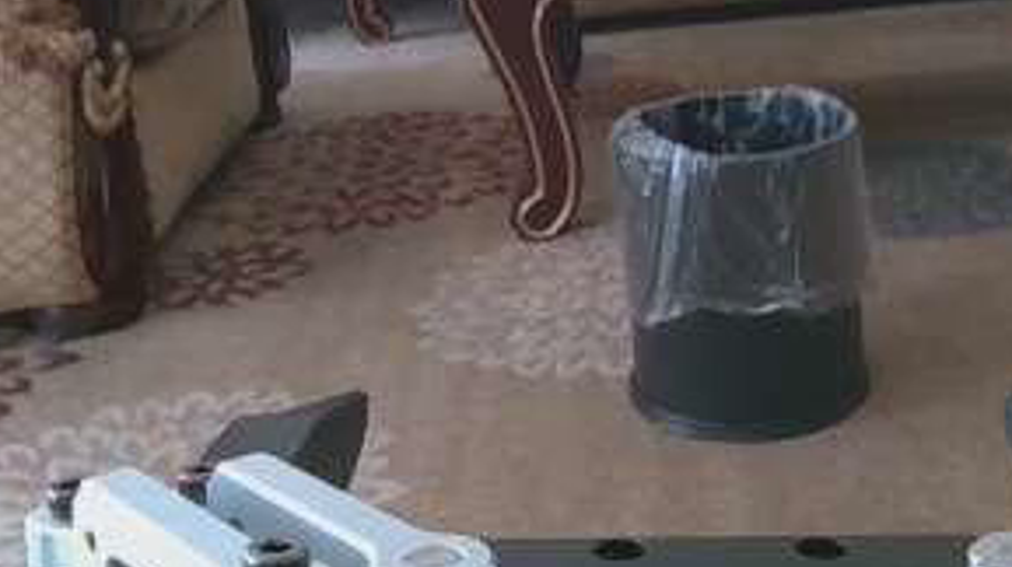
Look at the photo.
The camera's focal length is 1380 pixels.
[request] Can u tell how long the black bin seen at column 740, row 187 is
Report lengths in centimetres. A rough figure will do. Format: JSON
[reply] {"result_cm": 33}
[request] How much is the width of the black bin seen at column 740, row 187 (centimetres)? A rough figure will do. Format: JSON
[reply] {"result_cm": 21}
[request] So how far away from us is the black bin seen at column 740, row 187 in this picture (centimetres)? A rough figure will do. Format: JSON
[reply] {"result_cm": 114}
